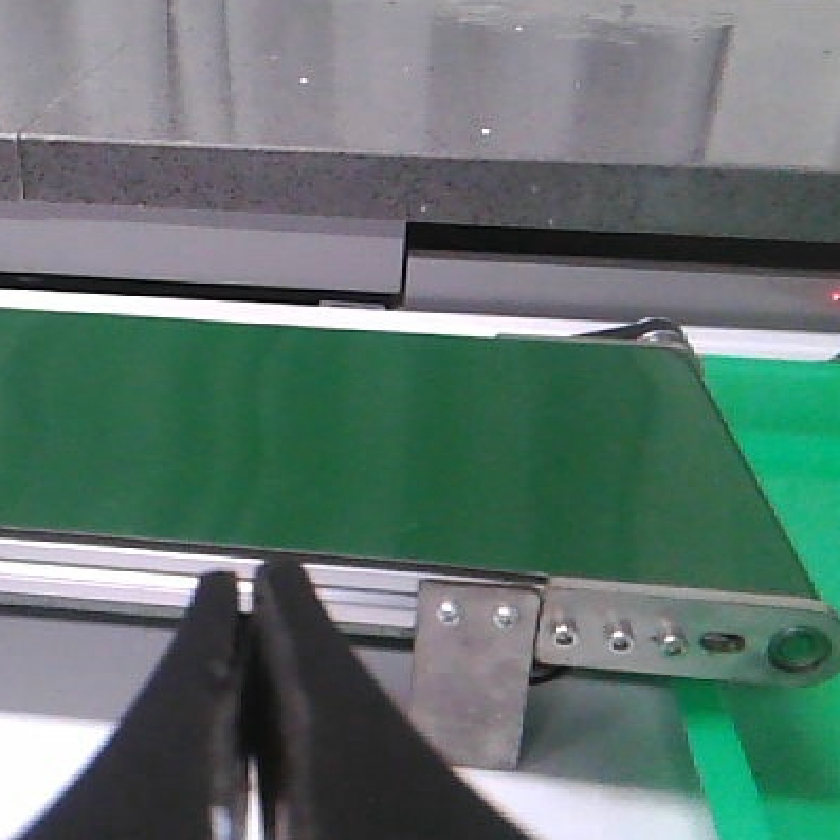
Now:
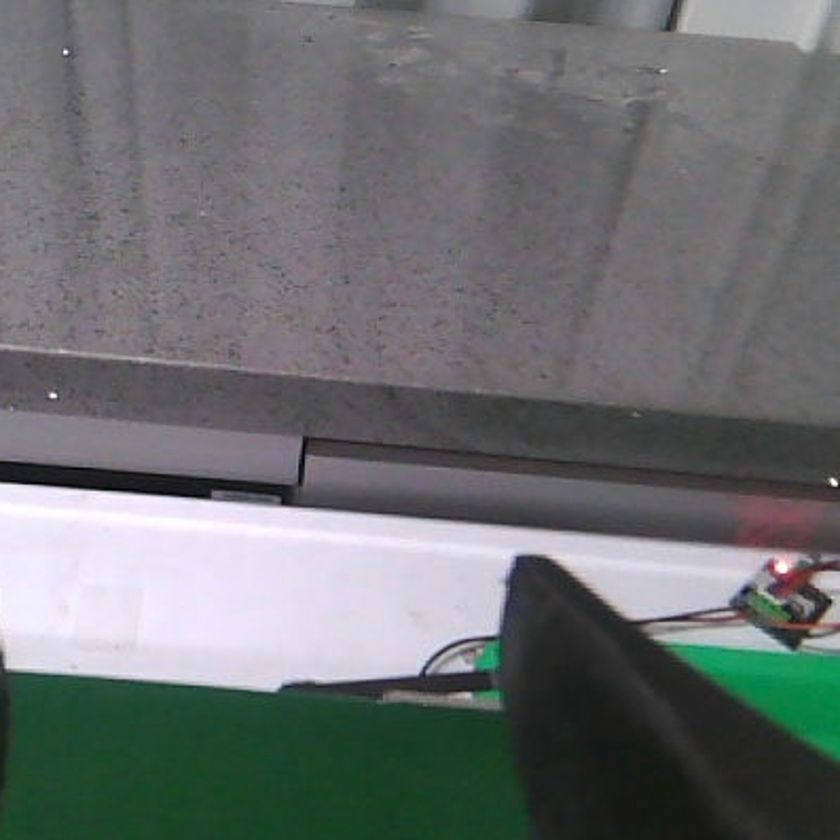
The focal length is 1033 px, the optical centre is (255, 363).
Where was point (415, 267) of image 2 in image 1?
[504, 105]
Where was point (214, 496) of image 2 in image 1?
[322, 304]
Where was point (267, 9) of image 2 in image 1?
out of view
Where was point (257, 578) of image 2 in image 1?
hidden
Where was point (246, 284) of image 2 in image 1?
[347, 114]
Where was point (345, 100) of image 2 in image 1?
[429, 31]
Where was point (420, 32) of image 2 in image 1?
out of view
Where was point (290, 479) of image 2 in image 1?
[393, 286]
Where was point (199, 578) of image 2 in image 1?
hidden
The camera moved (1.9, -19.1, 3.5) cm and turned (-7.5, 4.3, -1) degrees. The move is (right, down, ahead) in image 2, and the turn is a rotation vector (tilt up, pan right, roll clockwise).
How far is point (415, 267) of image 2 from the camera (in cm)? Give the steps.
Same point in image 1: (504, 105)
Lens distortion: small
Without the rotation = (504, 105) rotated by (7.5, -4.3, 1) degrees = (438, -35)
Parallax in y = -35 - 267 = -302 px
Pixels from centre = -35 - 363 = -398 px
Depth = (focal length × move down - pixels from centre × move ahead) / parallax = (1033 × (-19.1) - (-398) × 3.5) / (-302) = (-19730.3 - (-1393)) / (-302) = -18337.3 / (-302) = 60.7 cm
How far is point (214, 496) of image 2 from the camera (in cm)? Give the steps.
Same point in image 1: (322, 304)
Lens distortion: small
Without the rotation = (322, 304) rotated by (7.5, -4.3, 1) degrees = (247, 167)
Parallax in y = 167 - 496 = -329 px
Pixels from centre = 167 - 363 = -196 px
Depth = (focal length × move down - pixels from centre × move ahead) / parallax = (1033 × (-19.1) - (-196) × 3.5) / (-329) = (-19730.3 - (-686)) / (-329) = -19044.3 / (-329) = 57.9 cm
